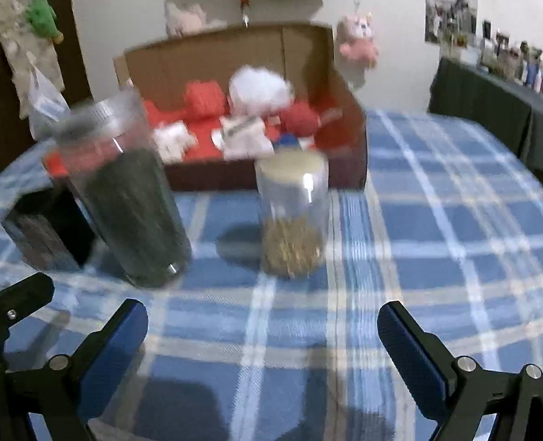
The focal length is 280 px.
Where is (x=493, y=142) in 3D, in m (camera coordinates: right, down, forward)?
(0.340, -0.119, 0.316)

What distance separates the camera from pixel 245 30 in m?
0.369

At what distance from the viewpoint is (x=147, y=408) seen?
4.65 inches

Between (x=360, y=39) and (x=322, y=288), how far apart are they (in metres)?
1.157

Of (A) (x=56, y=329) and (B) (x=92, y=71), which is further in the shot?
(B) (x=92, y=71)

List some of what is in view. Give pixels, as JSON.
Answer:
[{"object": "small clear jar", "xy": [292, 214]}]

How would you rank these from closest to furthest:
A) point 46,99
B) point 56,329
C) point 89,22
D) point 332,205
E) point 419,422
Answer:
point 419,422 → point 56,329 → point 332,205 → point 46,99 → point 89,22

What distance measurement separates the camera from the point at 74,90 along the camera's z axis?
110.5 centimetres

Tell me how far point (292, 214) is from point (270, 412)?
107 mm

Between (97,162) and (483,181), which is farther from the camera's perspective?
(483,181)

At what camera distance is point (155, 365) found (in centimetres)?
13.9

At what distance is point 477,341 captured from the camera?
13.0cm

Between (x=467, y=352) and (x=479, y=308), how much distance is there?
37 mm

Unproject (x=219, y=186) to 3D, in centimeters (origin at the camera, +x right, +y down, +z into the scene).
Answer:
(-4.8, -3.1, 25.6)

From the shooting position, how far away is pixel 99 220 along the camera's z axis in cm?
14.2

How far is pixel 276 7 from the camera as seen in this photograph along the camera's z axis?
0.962 meters

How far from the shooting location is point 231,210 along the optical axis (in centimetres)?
23.9

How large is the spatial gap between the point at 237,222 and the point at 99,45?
1.545m
